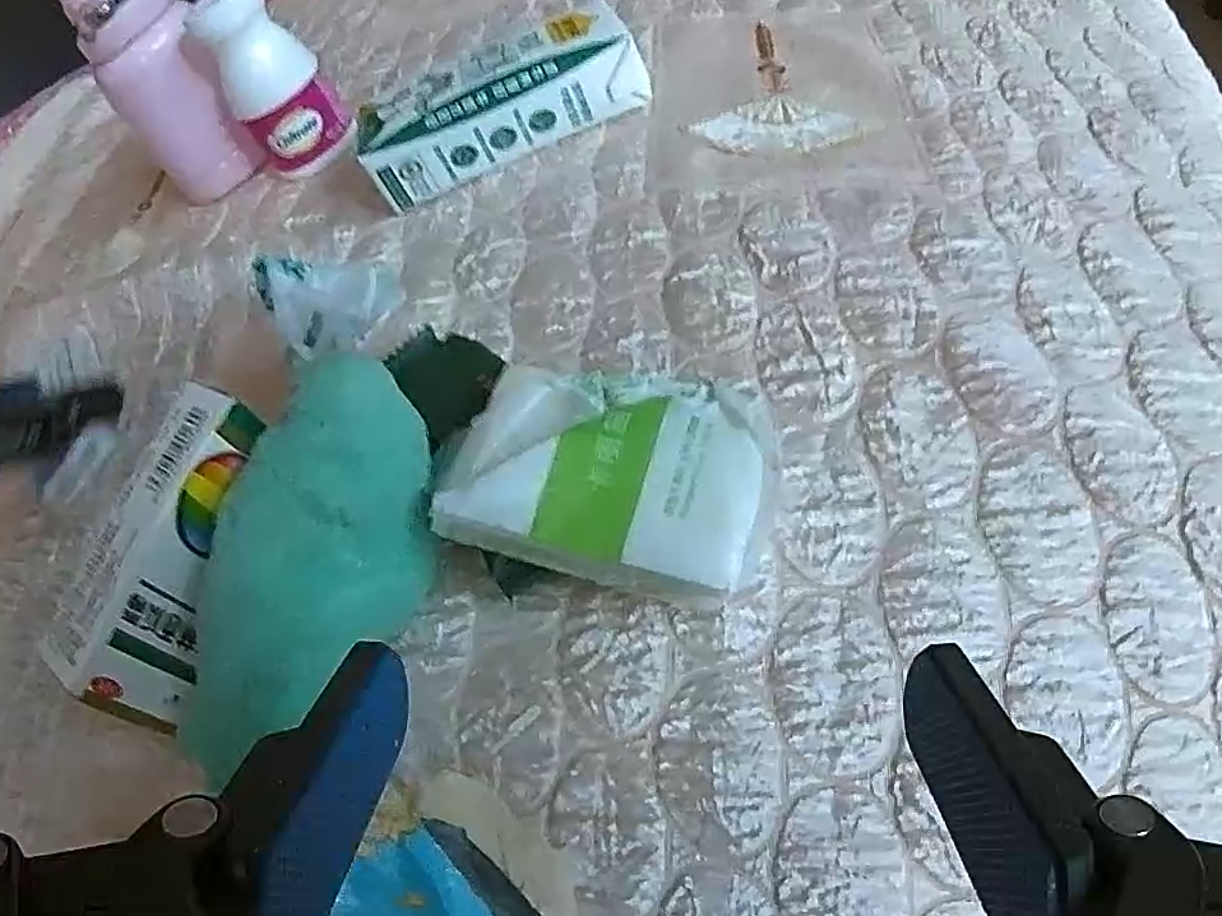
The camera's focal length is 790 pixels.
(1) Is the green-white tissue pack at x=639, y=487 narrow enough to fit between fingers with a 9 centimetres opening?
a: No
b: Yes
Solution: b: Yes
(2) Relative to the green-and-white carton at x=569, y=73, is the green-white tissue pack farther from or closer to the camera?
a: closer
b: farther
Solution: a: closer
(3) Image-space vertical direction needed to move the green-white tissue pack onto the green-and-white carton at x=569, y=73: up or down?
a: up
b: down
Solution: a: up
